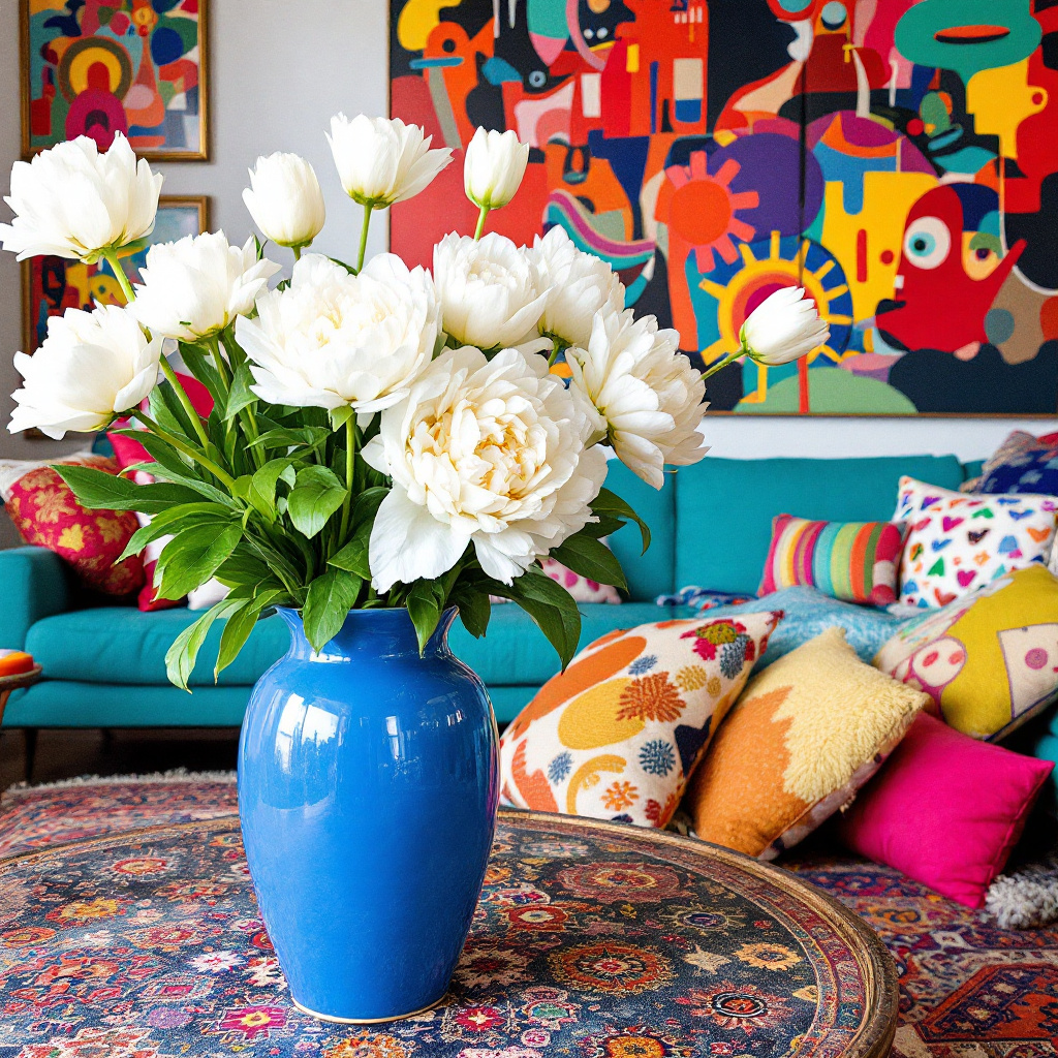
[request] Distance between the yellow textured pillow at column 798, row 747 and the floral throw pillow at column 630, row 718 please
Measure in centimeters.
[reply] About 26.1 cm.
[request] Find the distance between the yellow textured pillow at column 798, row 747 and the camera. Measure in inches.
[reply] About 98.5 in.
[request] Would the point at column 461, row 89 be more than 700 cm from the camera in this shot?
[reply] No.
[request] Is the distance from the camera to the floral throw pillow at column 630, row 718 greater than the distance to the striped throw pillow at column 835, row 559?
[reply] No.
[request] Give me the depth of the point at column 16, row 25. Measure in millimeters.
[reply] About 4371 mm.
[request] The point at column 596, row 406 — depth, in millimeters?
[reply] About 1654 mm.
